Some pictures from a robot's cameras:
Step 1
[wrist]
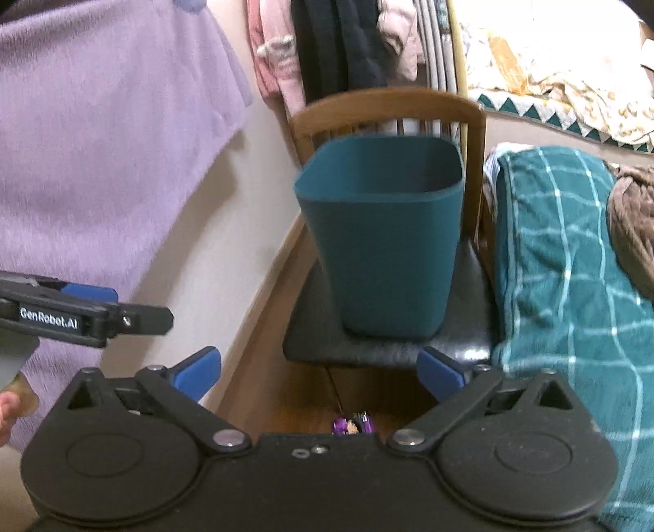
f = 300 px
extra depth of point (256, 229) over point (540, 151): 59.6 centimetres
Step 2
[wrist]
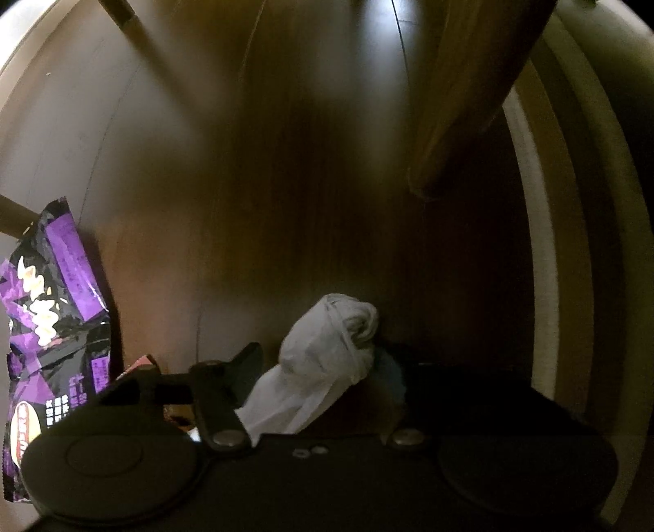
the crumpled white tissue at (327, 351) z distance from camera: 12.2 centimetres
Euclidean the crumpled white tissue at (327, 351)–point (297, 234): 7.5 centimetres
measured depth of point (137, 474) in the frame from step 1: 3.9 centimetres
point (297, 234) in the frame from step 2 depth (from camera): 17.2 centimetres
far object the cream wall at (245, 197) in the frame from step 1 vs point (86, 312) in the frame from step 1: The cream wall at (245, 197) in the frame from step 1
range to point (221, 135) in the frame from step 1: 65.9 centimetres
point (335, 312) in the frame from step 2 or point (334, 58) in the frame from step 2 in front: Point (335, 312) in the frame from step 2
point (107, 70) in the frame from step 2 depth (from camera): 19.7 centimetres
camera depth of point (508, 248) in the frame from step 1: 48.9 centimetres
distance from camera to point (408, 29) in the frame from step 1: 79.2 centimetres
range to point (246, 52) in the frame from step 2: 18.2 centimetres
